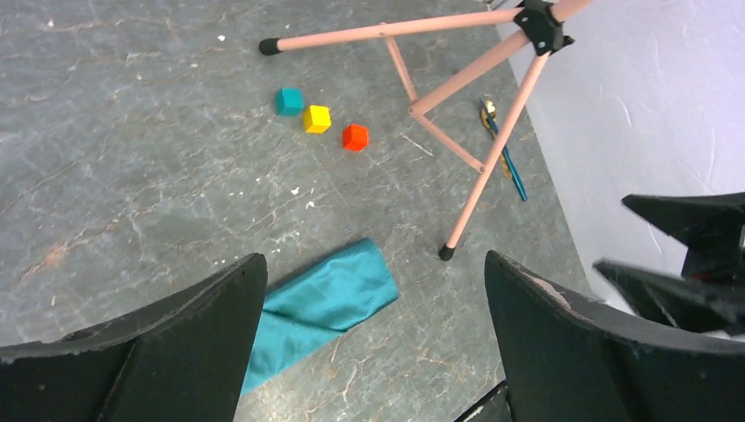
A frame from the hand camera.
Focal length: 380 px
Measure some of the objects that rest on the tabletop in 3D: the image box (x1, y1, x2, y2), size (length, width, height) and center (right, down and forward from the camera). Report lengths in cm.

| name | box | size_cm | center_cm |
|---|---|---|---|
| teal cube | [275, 87, 304, 116] | [2.8, 2.7, 2.6] | [-10.6, -13.2, 46.7] |
| yellow cube | [303, 105, 331, 134] | [2.8, 2.7, 2.6] | [-7.3, -11.4, 48.5] |
| red cube | [343, 124, 369, 152] | [2.7, 2.6, 2.6] | [-2.5, -9.6, 51.3] |

